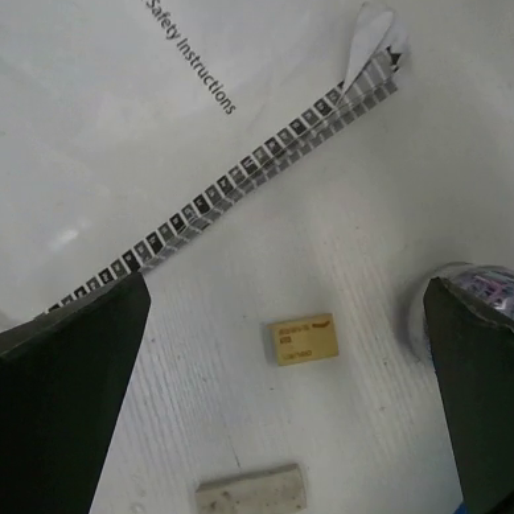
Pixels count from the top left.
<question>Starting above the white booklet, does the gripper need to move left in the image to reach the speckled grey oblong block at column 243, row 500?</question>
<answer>no</answer>
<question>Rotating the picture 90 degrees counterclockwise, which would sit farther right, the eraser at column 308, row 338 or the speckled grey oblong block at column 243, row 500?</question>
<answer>the speckled grey oblong block</answer>
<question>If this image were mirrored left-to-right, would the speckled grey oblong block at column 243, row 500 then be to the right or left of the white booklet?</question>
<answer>left</answer>
